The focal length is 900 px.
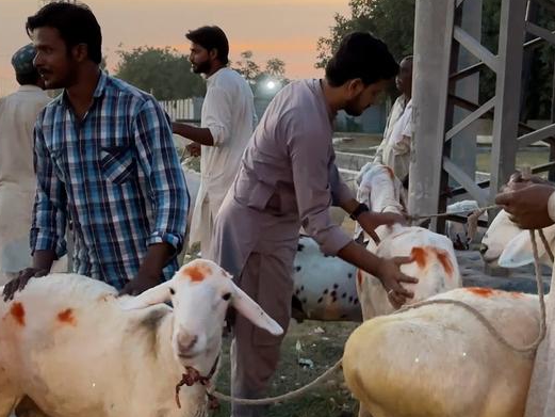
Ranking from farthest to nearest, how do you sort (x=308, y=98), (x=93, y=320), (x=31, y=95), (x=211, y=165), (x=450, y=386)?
(x=211, y=165) > (x=31, y=95) > (x=308, y=98) > (x=93, y=320) > (x=450, y=386)

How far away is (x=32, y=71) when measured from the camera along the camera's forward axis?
6.36 metres

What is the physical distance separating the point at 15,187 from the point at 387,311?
9.58 ft

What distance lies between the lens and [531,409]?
298 cm

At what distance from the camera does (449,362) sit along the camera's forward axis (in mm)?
3084

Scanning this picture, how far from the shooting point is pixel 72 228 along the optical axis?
4450 millimetres

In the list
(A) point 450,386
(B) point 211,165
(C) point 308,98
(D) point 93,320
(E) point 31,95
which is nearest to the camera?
(A) point 450,386

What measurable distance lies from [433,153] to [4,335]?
205 inches

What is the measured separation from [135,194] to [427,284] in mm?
1575

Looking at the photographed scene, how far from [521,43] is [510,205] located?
5.02 meters

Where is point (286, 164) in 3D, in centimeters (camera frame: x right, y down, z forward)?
(4, -22, 468)

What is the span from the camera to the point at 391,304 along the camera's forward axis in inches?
195

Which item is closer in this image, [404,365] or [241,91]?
[404,365]

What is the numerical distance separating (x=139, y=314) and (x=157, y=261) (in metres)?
0.24

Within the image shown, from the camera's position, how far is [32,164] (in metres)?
6.37

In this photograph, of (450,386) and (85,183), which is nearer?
(450,386)

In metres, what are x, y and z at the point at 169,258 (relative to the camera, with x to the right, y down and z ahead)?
(-0.47, 0.22, 3.95)

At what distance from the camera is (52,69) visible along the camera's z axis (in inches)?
156

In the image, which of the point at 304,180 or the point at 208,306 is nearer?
the point at 208,306

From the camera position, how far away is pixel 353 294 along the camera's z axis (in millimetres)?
5804

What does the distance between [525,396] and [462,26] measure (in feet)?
20.7

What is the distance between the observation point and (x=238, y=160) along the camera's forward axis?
7.62 meters

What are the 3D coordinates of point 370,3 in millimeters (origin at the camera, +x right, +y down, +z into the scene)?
(4136, -9271, 41883)
